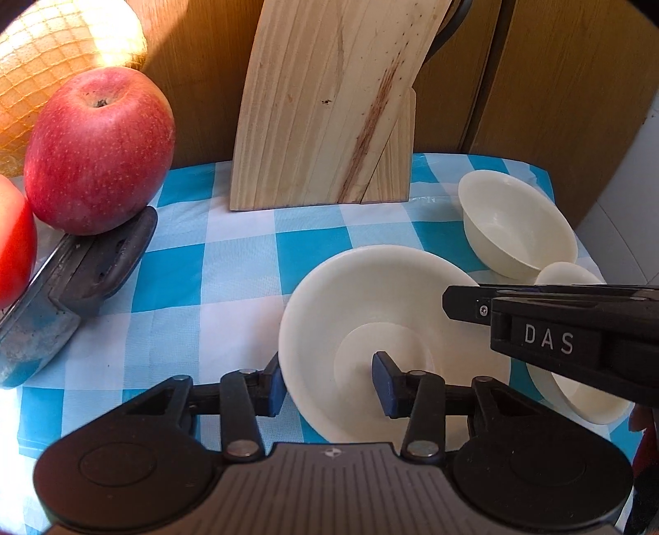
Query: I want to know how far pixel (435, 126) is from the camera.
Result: I'd say 28.9 centimeters.
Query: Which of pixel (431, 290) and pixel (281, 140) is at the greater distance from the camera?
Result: Pixel (281, 140), it's more distant.
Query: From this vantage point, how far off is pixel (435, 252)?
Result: 23.3 centimeters or so.
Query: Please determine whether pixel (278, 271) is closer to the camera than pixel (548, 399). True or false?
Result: False.
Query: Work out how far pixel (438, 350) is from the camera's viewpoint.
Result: Estimated at 16.1 centimeters.
